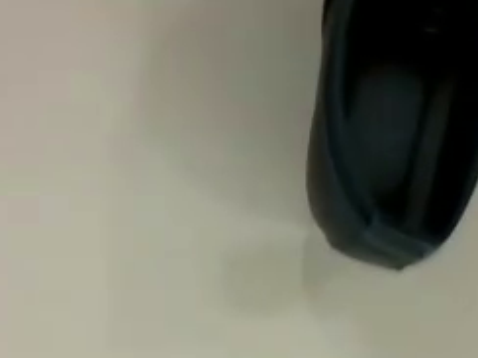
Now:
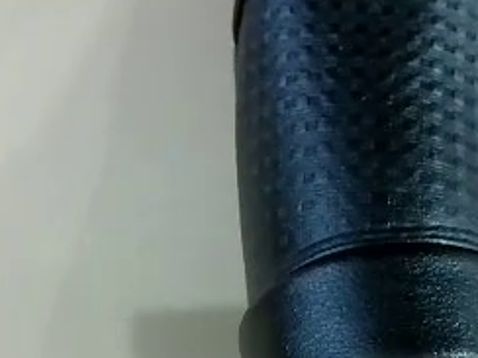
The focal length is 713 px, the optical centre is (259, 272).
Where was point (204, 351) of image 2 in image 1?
[299, 20]
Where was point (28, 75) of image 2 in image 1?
out of view
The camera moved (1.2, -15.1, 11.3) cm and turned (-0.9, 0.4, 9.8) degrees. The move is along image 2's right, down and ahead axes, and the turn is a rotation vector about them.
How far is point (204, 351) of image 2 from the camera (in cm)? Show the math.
In image 1: (299, 20)
Lens distortion: too large to triangulate
Estimated depth: about 21.3 cm
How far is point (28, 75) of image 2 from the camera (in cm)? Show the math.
In image 1: out of view, so can't triangulate
Estimated depth: about 19.4 cm
